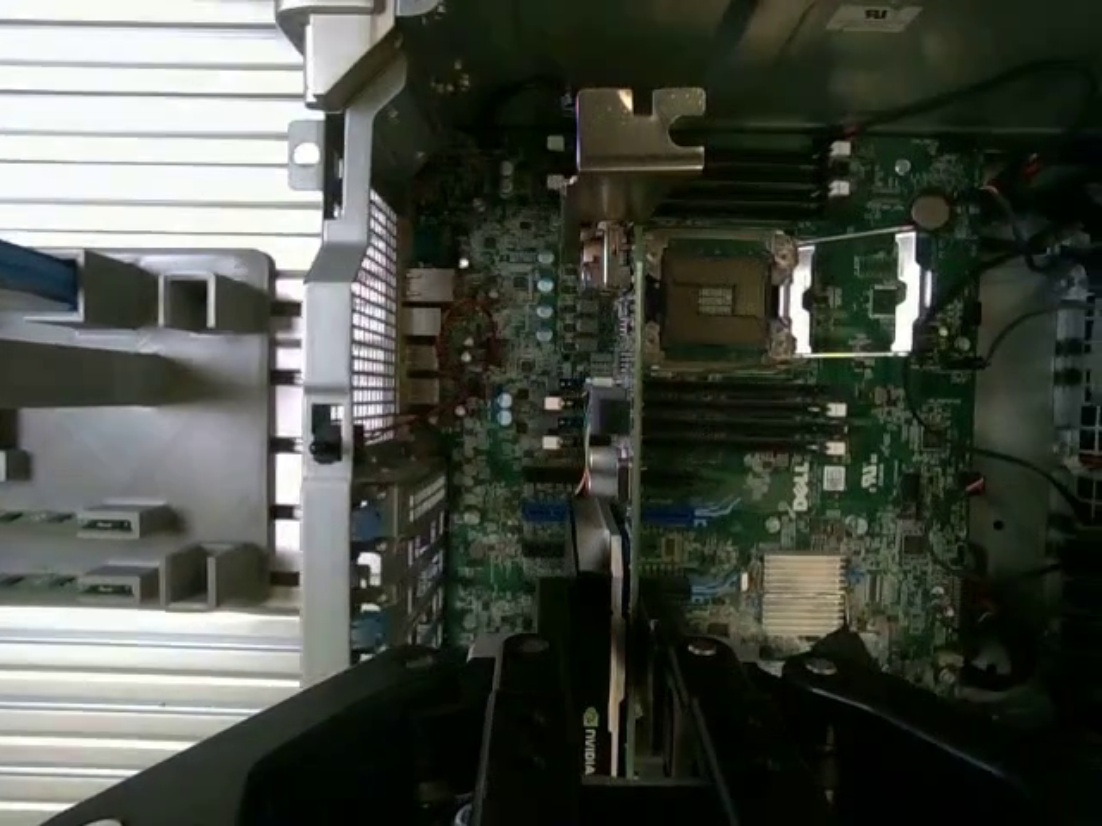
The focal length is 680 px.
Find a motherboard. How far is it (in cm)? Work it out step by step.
Position in the image: (804, 508)
Opposite edges: (420, 390), (972, 415)
Size in pixels = sqrt((972 - 420)**2 + (415 - 390)**2) = 553 px
True size ~ 29.6 cm
Distance = focal length * true size / size in pixels = 680 * 29.6 / 553 = 36.4 cm
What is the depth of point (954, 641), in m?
0.366
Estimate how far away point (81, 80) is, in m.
0.392
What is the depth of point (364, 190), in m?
0.233
